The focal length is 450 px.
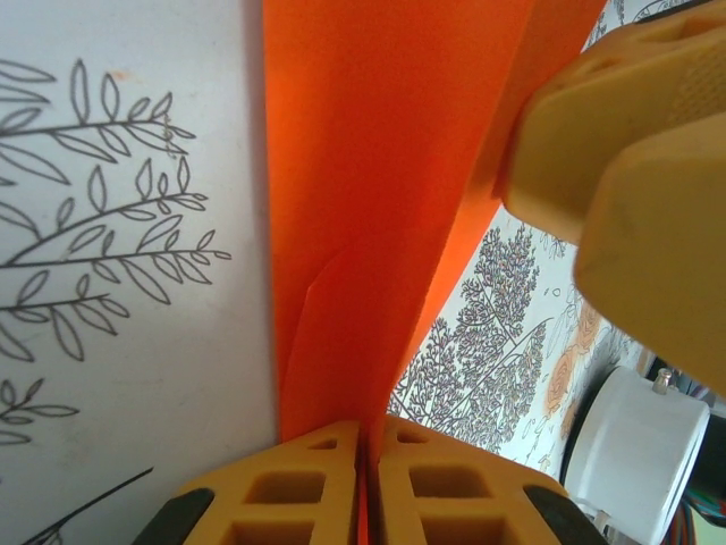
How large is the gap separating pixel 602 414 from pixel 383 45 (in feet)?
0.741

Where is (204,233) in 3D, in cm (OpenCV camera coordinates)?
(-2.2, -0.6, 6.3)

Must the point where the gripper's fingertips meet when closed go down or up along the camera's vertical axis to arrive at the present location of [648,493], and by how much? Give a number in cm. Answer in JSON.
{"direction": "down", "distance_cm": 6.9}

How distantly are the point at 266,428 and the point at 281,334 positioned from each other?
1.8 centimetres

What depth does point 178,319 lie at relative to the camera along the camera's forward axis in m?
0.063

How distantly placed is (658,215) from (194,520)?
0.063 meters

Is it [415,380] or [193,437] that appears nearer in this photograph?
[193,437]

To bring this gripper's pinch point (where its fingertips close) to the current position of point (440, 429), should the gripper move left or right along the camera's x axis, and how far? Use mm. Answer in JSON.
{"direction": "right", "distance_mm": 22}

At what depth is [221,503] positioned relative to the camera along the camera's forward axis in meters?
0.060

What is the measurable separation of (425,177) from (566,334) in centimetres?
15.1

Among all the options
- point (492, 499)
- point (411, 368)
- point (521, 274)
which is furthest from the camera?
point (521, 274)

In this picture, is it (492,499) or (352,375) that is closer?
(492,499)

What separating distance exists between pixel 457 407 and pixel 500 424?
3.8 cm

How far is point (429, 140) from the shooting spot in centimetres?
7.1

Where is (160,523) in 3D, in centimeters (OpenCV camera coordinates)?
(-2.5, 3.2, 5.6)

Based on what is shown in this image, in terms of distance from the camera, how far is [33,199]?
0.157ft

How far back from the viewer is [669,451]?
0.676 ft

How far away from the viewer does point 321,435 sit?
8.1 centimetres

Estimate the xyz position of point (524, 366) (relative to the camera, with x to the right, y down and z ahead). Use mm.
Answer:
(61, 34, 164)

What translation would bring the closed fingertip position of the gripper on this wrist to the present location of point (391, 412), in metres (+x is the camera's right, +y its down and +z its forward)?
(0.006, -0.001, 0.013)

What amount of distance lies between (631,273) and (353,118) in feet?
0.147

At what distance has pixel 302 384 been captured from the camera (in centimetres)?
8.0

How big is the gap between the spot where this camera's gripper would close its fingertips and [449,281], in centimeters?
4.0

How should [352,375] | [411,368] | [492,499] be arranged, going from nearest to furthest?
[492,499], [352,375], [411,368]

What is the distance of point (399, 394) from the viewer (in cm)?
10.8

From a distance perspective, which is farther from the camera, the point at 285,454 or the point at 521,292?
the point at 521,292

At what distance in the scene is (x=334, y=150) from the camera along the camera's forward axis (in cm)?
7.0
